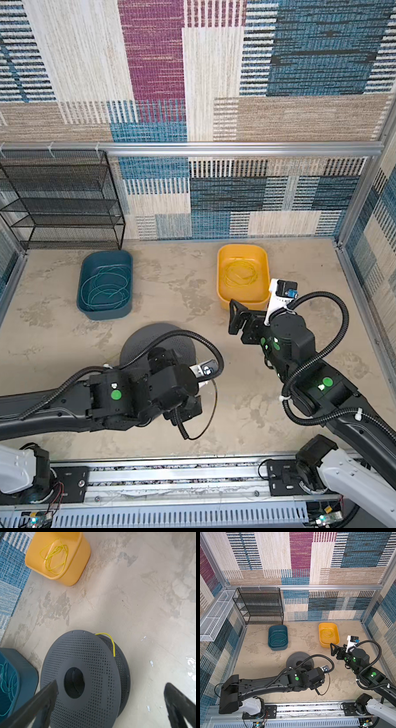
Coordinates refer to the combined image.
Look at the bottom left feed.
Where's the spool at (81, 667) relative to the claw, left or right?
To reach the spool at (81, 667), the hand has to go left.
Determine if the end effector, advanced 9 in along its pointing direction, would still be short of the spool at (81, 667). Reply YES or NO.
NO
